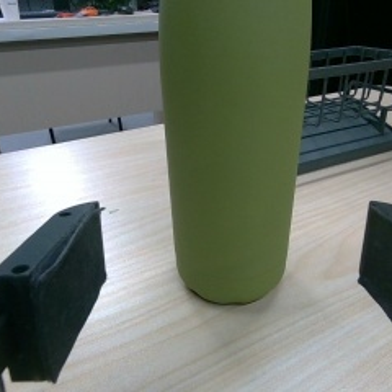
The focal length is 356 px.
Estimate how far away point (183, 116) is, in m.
0.17
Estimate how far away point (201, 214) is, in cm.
18.6
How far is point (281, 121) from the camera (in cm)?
16.3
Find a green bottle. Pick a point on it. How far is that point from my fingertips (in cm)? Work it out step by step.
Where the fingertips would meet: pixel (234, 220), depth ~ 11.4 cm
Green bottle: pixel (234, 147), depth ~ 16.4 cm
Forward = object depth - fingertip depth = 16.4 - 11.4 = 5.0 cm
Right of the fingertips ~ 0.4 cm
Down from the fingertips ~ -3.0 cm
Straight-line distance = sqrt(forward**2 + right**2 + down**2) = sqrt(5.0**2 + 0.4**2 + (-3.0)**2) = 5.8 cm
